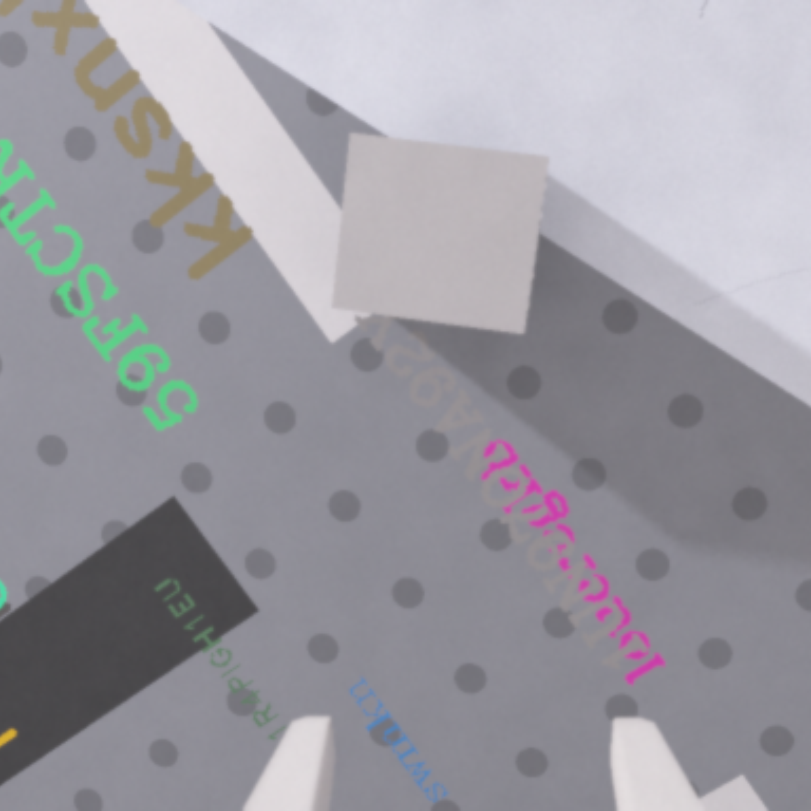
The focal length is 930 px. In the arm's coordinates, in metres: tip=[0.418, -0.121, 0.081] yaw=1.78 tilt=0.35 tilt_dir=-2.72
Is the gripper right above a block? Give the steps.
Block: pixel (440, 233)
Where the gripper would land: (508, 472)
Gap right in the image: about -0.013 m
Gap up in the image: about 0.061 m
Image right, in the arm's axes = (cos(yaw), sin(yaw)) = (cos(1.78), sin(1.78)) = (-0.208, 0.978)
Image up, in the arm's axes = (-sin(yaw), cos(yaw)) = (-0.978, -0.208)
Move = gap right * image right + gap up * image up = -0.013 * (-0.208, 0.978) + 0.061 * (-0.978, -0.208) = (-0.057, -0.025) m
New position = tip + move = (0.418, -0.121) + (-0.057, -0.025) = (0.361, -0.146) m
Length of the move = sqrt((-0.057)^2 + (-0.025)^2) = 0.062 m
Lined up (within 0.02 m)? 0.062 >= 0.02, so no
